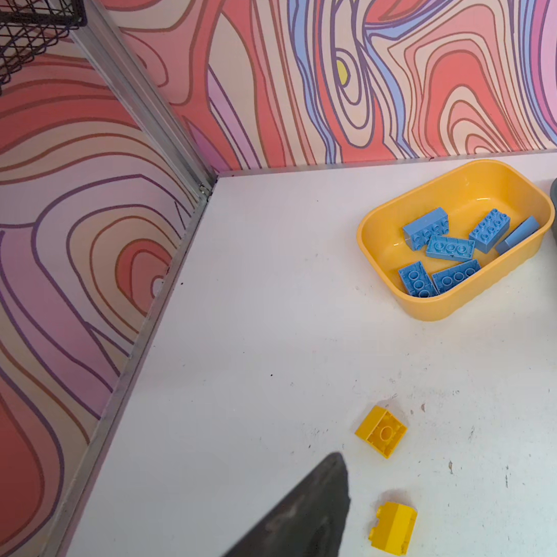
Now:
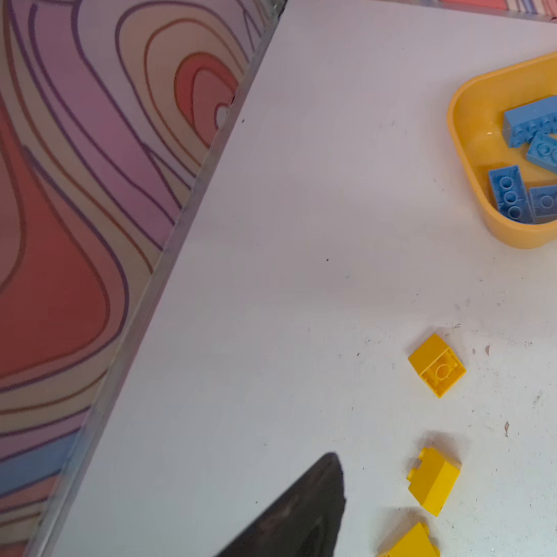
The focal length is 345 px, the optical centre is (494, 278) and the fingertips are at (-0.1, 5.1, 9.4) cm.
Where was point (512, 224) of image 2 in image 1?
[422, 300]
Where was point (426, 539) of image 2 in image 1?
out of view
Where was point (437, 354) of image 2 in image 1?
[378, 419]
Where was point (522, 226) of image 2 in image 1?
[430, 299]
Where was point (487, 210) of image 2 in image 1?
[402, 297]
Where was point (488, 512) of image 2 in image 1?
[448, 545]
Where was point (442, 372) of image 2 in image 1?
[386, 434]
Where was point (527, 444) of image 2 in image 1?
[470, 474]
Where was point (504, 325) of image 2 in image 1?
[433, 383]
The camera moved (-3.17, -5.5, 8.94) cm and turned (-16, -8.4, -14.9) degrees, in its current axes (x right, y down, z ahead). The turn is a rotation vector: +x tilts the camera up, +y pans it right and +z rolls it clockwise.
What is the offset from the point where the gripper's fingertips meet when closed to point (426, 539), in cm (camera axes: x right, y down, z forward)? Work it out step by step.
Same point in image 1: out of view, so can't triangulate
Estimated depth ≈ 25.3 cm
Right of the camera ≈ -5.0 cm
Down from the camera ≈ 17.9 cm
Offset = (right, down, depth) - fingertips = (-5.0, 17.9, 25.3) - (-0.1, 5.1, 9.4) = (-4.9, 12.8, 15.9) cm
Would the fingertips close on that exact spot? no
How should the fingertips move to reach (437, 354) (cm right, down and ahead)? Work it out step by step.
Same point in image 1: (378, 419)
Lens distortion: small, but non-square pixels can throw off triangulation
Estimated depth ≈ 28.5 cm
Right of the camera ≈ -4.7 cm
Down from the camera ≈ 5.9 cm
Offset = (right, down, depth) - fingertips = (-4.7, 5.9, 28.5) - (-0.1, 5.1, 9.4) = (-4.6, 0.8, 19.1) cm
Would the fingertips close on that exact spot? no
